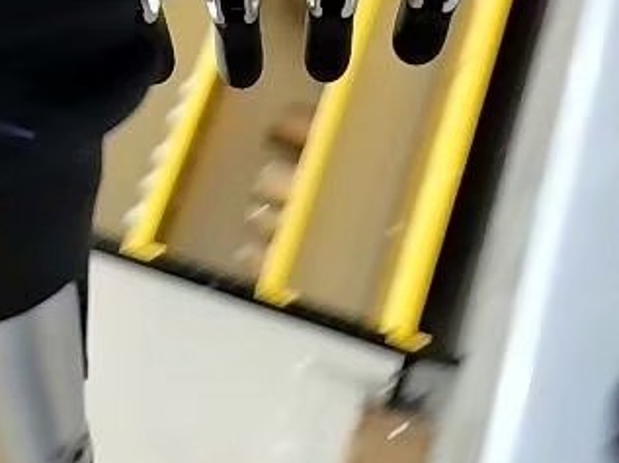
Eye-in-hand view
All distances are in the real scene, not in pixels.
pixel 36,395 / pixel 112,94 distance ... 5 cm
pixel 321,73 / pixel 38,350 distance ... 13 cm
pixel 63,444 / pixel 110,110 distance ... 6 cm
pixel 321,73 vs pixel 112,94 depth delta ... 12 cm
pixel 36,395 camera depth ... 9 cm
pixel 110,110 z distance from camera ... 6 cm
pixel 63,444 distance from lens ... 10 cm
